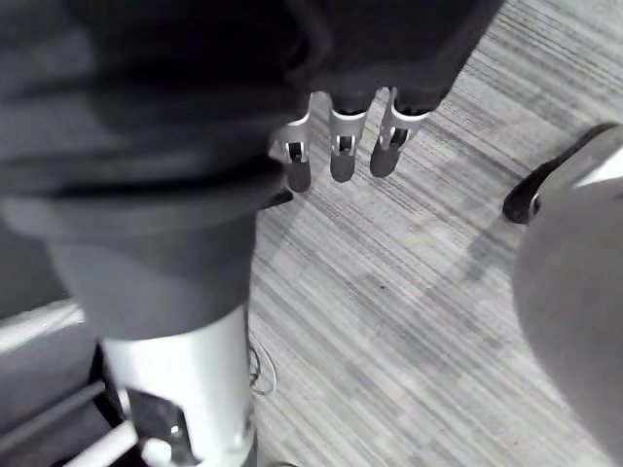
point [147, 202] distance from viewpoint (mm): 53
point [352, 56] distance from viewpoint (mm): 62
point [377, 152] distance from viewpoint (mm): 154
